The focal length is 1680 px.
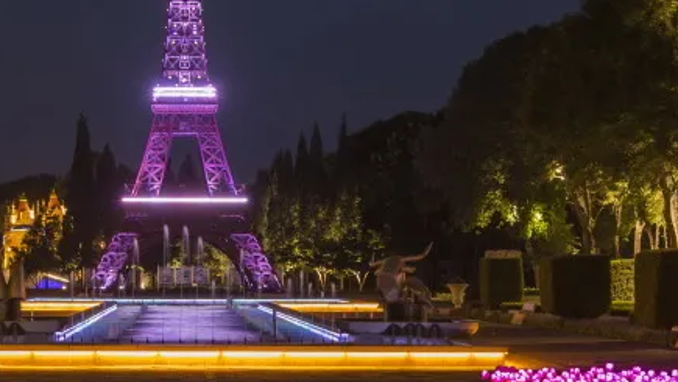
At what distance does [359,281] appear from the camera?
252 ft

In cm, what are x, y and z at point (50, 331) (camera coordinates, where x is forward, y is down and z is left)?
(3301, 278, 571)

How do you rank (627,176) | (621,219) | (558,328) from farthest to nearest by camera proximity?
(621,219), (627,176), (558,328)

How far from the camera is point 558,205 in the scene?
223 ft

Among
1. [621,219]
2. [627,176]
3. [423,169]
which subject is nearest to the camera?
[627,176]

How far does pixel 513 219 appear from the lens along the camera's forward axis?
65472 millimetres

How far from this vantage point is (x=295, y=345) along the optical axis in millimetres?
27650

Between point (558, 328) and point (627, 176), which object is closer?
point (558, 328)

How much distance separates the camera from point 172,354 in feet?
89.1

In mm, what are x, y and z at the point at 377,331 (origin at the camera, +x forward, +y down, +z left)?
(33245, 2754, -756)

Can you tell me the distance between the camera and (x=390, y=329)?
3166 cm

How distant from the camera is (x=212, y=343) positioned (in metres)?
28.2

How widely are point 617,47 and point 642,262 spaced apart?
475 inches

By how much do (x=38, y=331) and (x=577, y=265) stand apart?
1416 centimetres

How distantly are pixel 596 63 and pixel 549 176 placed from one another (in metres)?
15.0

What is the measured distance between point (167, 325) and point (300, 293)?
106ft

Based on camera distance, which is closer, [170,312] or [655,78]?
[655,78]

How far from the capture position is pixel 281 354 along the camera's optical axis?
1072 inches

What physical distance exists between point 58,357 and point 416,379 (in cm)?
626

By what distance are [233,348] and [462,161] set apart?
142ft

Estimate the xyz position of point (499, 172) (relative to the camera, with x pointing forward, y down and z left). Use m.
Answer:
(65.13, -0.73, -6.13)

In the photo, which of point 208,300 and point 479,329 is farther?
point 208,300

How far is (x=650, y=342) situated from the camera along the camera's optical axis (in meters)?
32.2
